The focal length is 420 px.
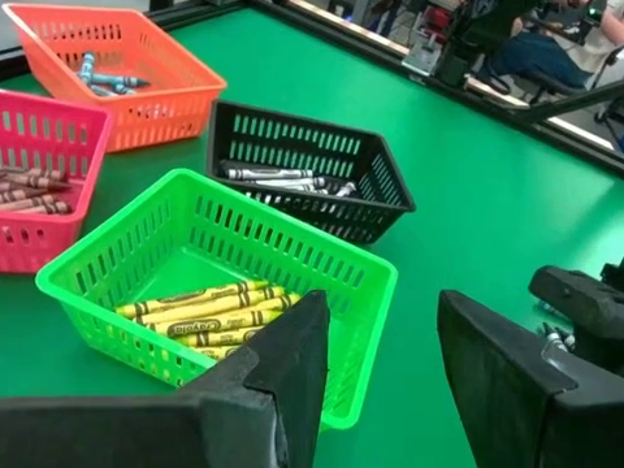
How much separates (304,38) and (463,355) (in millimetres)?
682

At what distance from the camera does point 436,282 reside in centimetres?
34.5

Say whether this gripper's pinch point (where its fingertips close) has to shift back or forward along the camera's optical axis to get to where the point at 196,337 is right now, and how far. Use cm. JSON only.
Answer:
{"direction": "forward", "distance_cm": 12.8}

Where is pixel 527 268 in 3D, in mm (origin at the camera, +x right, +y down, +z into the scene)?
(214, 34, 403)

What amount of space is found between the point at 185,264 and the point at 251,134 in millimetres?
137

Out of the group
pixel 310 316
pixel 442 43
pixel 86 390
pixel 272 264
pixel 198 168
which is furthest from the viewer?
pixel 442 43

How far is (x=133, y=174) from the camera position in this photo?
0.332 m

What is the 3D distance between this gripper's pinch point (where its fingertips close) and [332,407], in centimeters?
11.7

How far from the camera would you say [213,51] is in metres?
0.533

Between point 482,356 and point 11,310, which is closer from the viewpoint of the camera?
point 482,356

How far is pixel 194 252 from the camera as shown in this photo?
291 mm

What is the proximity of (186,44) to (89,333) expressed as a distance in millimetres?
418

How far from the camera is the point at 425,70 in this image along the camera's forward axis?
0.695 meters

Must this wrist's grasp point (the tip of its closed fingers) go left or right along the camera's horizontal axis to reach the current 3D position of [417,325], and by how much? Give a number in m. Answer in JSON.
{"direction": "right", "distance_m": 0.060}

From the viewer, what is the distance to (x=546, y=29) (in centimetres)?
223.9

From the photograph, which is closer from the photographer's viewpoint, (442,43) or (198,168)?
(198,168)

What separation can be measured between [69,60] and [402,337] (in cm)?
37.4

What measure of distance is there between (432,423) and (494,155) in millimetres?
447

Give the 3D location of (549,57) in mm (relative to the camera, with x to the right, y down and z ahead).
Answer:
(1327, -986, 2249)

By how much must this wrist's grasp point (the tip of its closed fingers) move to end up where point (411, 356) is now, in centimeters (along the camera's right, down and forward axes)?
(5.0, 6.5, 17.6)

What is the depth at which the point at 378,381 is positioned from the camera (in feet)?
0.867

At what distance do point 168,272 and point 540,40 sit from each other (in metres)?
2.647

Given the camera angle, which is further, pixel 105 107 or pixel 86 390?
pixel 105 107

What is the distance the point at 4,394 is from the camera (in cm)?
20.2

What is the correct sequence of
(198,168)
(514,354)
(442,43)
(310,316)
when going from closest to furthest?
(514,354), (310,316), (198,168), (442,43)

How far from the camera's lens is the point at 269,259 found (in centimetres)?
27.7

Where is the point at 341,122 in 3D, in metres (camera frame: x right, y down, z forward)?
(0.035, -0.132, 0.499)
